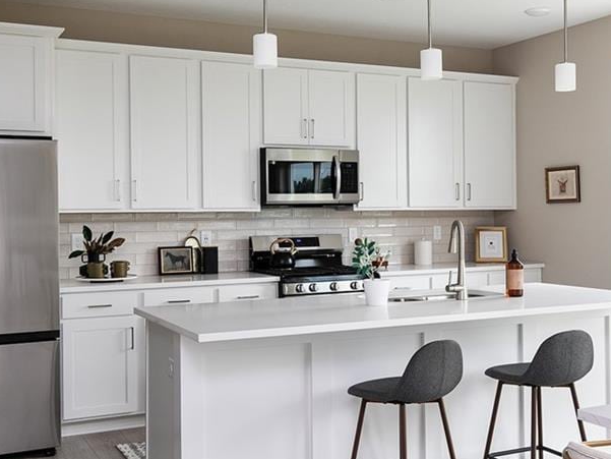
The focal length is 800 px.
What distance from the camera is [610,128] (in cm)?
560

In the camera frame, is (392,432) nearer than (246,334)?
No

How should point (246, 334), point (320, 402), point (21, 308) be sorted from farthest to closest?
point (21, 308), point (320, 402), point (246, 334)

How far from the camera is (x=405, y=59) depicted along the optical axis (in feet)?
21.3

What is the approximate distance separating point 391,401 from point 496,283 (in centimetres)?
341

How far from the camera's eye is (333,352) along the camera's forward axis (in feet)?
11.2

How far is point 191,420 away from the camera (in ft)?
10.2

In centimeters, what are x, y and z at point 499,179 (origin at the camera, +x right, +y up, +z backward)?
(160, 41, -654)

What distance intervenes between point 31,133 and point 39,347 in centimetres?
122

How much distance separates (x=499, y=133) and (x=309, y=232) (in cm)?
181

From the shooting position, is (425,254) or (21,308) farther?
(425,254)

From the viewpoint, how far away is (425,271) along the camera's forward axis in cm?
590

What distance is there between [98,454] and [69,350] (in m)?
0.65

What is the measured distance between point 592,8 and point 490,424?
3.16 metres

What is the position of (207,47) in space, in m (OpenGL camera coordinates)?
(-0.70, 1.31, -5.73)

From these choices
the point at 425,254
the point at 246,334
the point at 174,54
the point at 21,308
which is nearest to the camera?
the point at 246,334

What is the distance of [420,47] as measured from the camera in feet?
21.6

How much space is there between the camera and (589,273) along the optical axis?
5840 millimetres

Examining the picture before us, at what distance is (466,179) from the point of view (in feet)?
21.0

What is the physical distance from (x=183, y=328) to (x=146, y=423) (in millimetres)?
844

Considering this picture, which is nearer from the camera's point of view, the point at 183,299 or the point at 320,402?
the point at 320,402

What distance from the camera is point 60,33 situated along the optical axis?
4.69 m

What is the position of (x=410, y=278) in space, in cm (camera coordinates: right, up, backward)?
(77, -36, -583)
